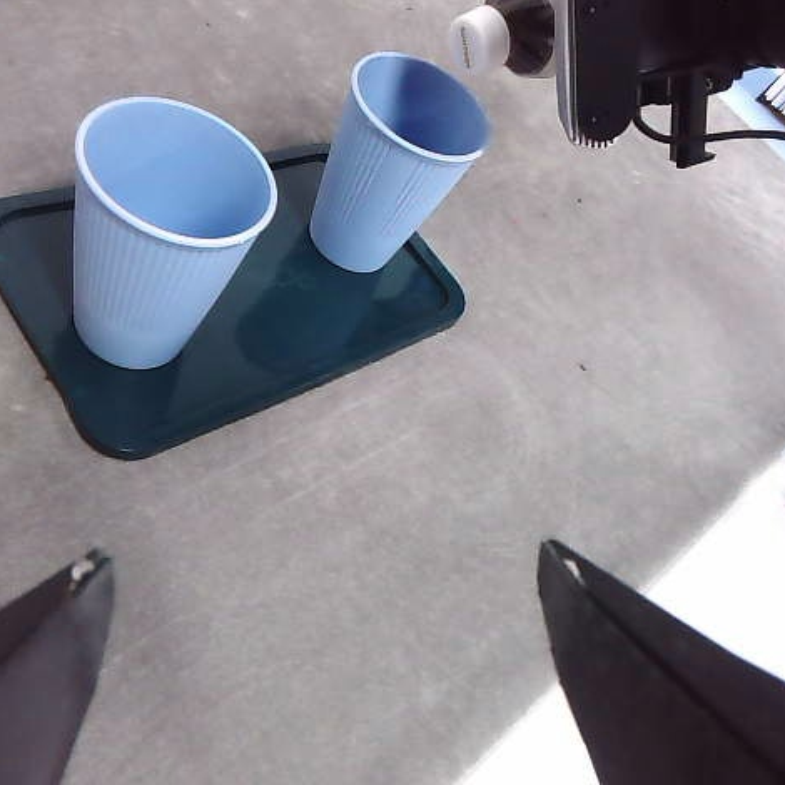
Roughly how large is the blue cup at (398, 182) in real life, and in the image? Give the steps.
Real size: about 12.4 cm
Edge pixels: (373, 270), (432, 64)
Size in the image = sqrt((432 - 373)^2 + (270 - 64)^2) = 214 px
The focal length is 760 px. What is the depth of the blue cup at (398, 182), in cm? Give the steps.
Depth = focal length * real size / size in the image = 760 * 12.4 / 214 = 44.0 cm
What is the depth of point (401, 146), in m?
0.39
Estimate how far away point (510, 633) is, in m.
0.39
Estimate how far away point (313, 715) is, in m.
0.33
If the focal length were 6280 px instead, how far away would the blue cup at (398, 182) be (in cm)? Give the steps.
Depth = focal length * real size / size in the image = 6280 * 12.4 / 214 = 363.9 cm
